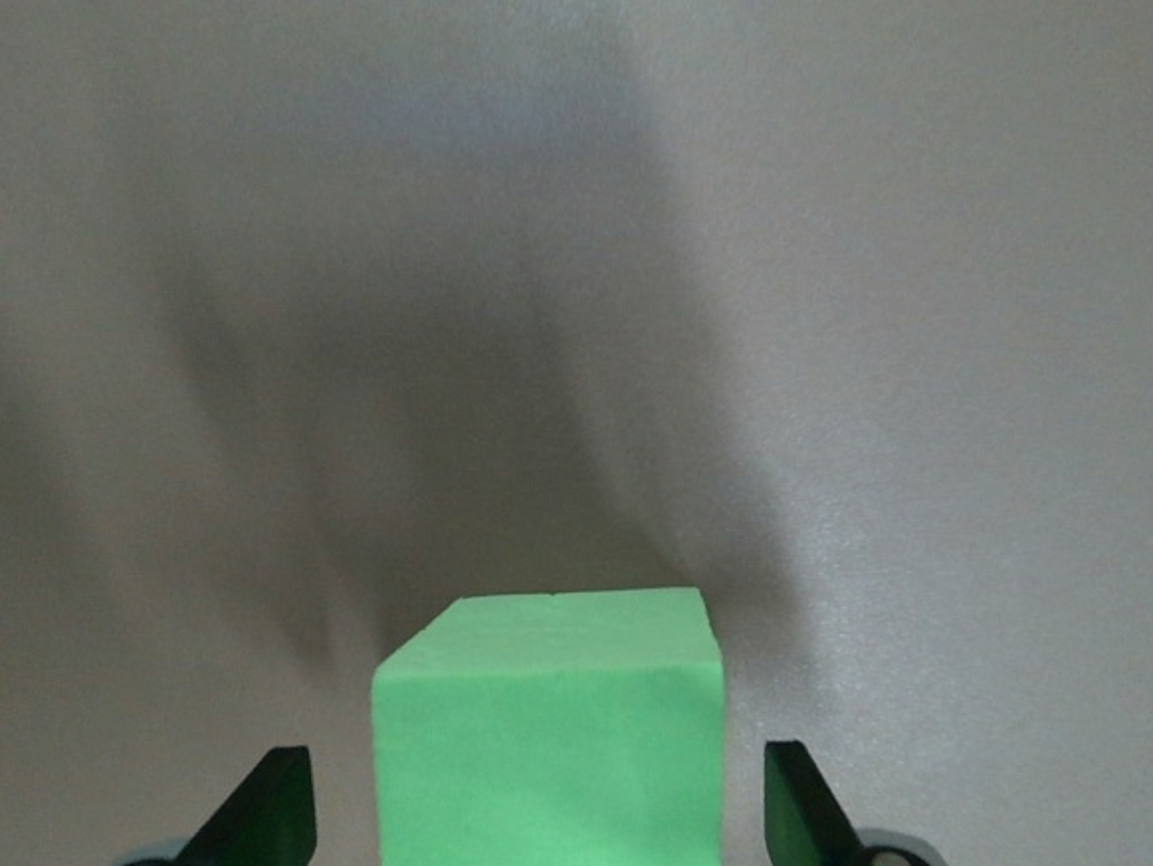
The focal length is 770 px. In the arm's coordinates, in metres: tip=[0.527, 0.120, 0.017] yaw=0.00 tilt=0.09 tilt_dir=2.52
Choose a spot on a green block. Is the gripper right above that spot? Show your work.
Green block: at (549, 724)
Going straight down, the gripper lands at: (540, 757)
Gap right in the picture ≈ 0.007 m
Gap up in the picture ≈ 0.023 m
Picture right, in the arm's axes = (cos(yaw), sin(yaw)) = (cos(0.00), sin(0.00)) = (1.000, 0.000)
Picture up, in the arm's axes = (-sin(yaw), cos(yaw)) = (0.000, 1.000)
Move = gap right × picture right + gap up × picture up = 0.007 × (1.000, 0.000) + 0.023 × (0.000, 1.000) = (0.007, 0.023) m
Target = tip + move = (0.527, 0.120) + (0.007, 0.023) = (0.534, 0.143) m
Distance to move = √(0.007² + 0.023²) = 0.024 m
Lined up (within 0.02 m)? 0.024 ≥ 0.02, so no
